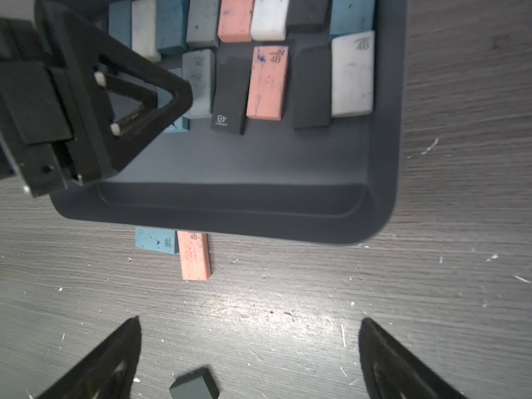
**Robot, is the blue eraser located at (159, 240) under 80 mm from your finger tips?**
no

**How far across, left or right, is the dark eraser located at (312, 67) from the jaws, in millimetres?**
37 mm right

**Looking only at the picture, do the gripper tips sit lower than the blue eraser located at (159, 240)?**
yes

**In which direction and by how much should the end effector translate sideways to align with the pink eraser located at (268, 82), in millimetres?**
8 mm right

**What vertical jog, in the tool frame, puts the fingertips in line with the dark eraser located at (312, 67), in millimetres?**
96 mm up

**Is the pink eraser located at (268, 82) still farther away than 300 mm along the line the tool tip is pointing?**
no

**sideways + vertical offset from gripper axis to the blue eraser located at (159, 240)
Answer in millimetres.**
87 mm left and 32 mm down

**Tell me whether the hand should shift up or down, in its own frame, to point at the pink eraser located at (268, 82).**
up

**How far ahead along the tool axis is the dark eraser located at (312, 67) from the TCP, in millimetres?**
108 mm

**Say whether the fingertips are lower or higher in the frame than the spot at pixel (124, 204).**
lower

